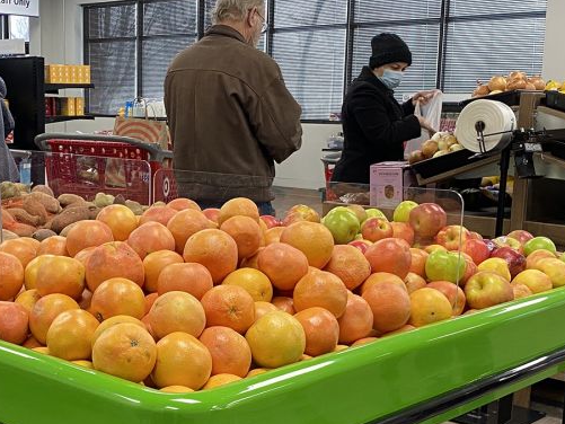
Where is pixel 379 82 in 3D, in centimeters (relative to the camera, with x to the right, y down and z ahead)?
(47, -63, 484)

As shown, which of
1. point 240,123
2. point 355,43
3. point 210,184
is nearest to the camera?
point 210,184

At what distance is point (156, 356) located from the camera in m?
1.39

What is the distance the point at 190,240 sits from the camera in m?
1.71

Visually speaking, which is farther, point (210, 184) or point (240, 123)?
point (240, 123)

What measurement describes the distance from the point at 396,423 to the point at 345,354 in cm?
17

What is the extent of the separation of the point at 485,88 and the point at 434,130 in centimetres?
132

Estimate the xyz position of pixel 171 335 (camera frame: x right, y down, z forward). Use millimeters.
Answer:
(-167, 187, 1422)

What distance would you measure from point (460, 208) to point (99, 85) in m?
15.6

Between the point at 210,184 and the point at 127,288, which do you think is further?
the point at 210,184

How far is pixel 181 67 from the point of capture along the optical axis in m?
3.82

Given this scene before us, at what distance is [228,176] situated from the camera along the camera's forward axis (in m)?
2.83

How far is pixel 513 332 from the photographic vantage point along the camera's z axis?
6.35 ft

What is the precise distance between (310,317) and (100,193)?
1.28 meters

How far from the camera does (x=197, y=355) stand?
139 cm

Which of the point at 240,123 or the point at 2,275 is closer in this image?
the point at 2,275

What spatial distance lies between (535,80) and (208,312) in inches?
142

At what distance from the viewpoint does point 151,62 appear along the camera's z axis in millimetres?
16308

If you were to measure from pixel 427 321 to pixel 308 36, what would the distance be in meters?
12.9

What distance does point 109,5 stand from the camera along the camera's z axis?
1662 cm

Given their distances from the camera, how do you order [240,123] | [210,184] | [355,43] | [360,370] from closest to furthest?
1. [360,370]
2. [210,184]
3. [240,123]
4. [355,43]

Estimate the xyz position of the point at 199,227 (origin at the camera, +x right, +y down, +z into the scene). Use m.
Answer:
(-0.16, 0.03, 1.81)

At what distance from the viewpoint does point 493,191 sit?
453cm
